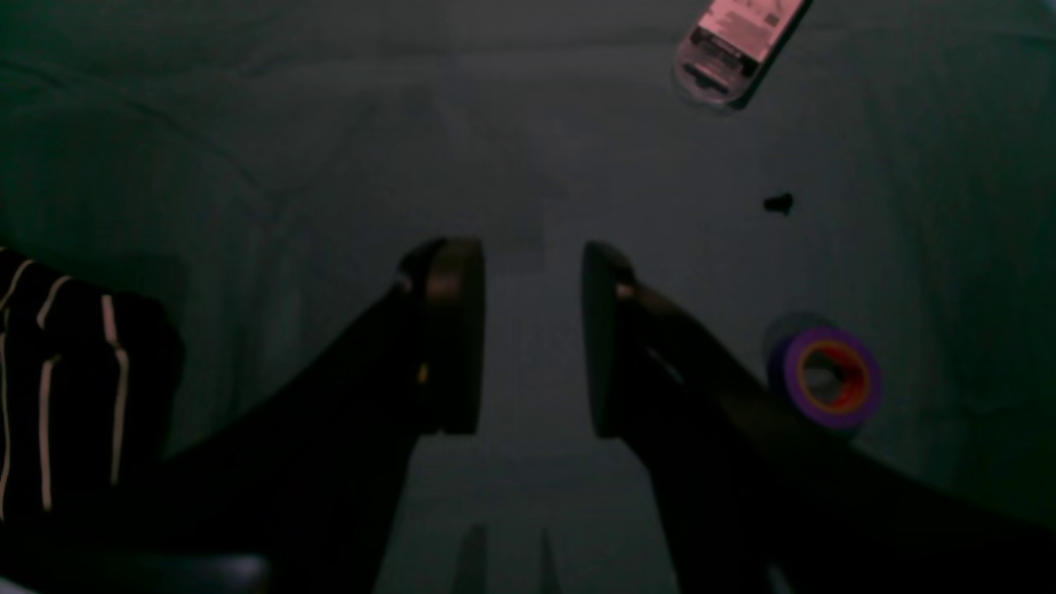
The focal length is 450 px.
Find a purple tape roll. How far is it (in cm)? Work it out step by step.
Pixel: (837, 409)
Endpoints: (793, 338), (870, 417)
Apparent span = √((870 − 793)² + (417 − 338)²) = 110 px
Real span ≈ 5.3 cm
Depth = focal length × real span / apparent span = 450 × 5.3 / 110 = 21.7 cm
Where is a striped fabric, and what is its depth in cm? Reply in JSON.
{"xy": [89, 341], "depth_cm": 20.0}
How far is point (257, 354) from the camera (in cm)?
22.0
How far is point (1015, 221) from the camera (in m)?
0.278
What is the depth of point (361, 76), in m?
0.263
